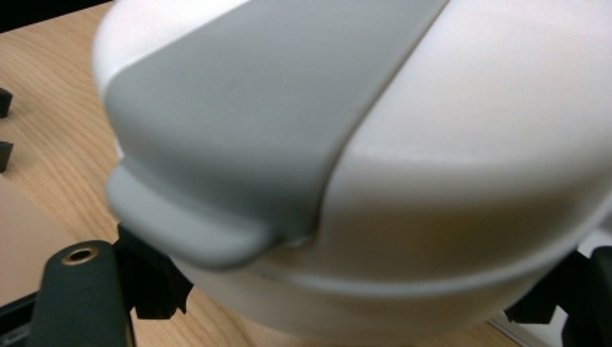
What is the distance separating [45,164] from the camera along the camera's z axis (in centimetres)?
22.2

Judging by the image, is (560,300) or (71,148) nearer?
(560,300)

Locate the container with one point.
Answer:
[404, 145]

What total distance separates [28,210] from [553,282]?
0.26 metres

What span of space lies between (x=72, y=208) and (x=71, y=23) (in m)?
0.31

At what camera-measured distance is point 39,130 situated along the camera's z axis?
24.6 centimetres

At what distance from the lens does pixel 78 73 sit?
0.30 metres

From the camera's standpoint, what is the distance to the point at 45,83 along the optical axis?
0.29 meters

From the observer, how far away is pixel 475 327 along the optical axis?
0.477 ft

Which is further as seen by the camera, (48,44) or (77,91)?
(48,44)

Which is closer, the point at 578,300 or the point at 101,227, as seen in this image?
the point at 578,300

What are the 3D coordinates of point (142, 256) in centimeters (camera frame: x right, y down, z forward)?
(-3.9, 2.0, 7.4)

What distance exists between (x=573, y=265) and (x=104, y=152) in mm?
263

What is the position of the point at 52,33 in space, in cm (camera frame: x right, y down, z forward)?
(-29.6, -16.3, 36.5)

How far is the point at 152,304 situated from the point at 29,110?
0.28m

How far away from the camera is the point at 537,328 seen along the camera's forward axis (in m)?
0.12

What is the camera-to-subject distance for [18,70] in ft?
1.02

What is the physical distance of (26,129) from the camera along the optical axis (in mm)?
248
